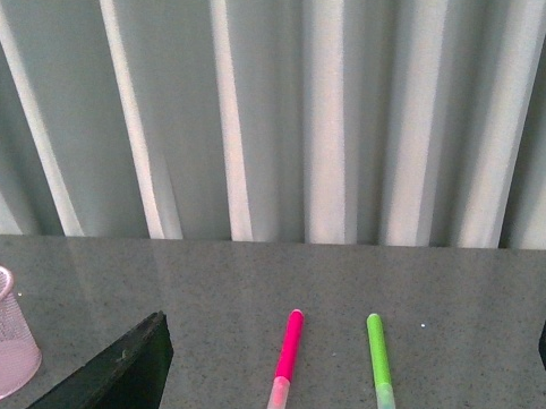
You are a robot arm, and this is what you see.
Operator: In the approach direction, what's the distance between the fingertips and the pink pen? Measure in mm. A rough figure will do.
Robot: Looks like 222mm.
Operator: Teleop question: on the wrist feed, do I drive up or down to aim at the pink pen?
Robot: That's a move down.
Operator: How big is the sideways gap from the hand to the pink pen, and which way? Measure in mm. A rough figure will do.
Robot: 34mm to the left or so.
